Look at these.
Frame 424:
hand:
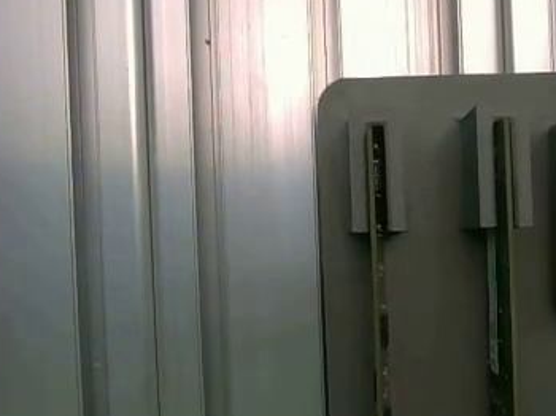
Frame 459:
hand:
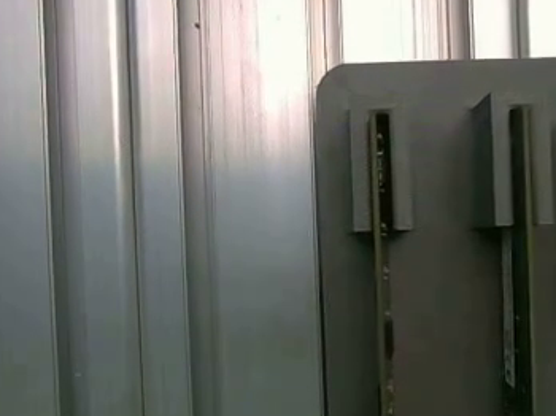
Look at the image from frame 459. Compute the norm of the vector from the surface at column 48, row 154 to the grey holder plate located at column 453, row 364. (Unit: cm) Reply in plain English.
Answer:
The grey holder plate located at column 453, row 364 lies at a distance from the surface at column 48, row 154 of about 13.6 cm.
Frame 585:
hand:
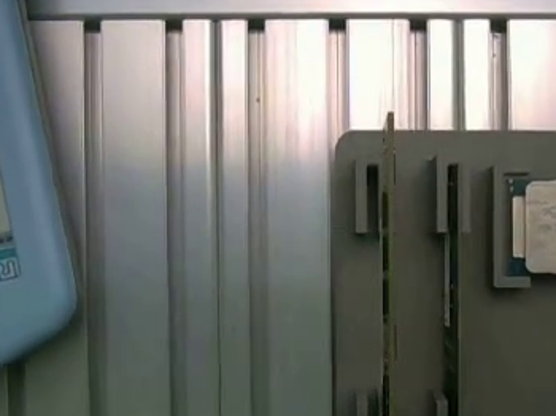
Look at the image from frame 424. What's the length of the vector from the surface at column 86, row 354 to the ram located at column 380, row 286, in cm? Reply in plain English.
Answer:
The straight-line distance between the surface at column 86, row 354 and the ram located at column 380, row 286 is 10.1 cm.
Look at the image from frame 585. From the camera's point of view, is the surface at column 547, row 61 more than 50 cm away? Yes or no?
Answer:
no
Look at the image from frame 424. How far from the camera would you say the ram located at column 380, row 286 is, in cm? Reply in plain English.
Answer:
The estimated depth of the ram located at column 380, row 286 from the camera is 18.4 cm.
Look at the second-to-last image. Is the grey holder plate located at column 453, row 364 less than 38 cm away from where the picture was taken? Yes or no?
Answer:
yes
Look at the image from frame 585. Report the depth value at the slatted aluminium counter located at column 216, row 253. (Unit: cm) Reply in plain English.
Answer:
Along the camera's viewing axis, the slatted aluminium counter located at column 216, row 253 is 31.1 cm out.
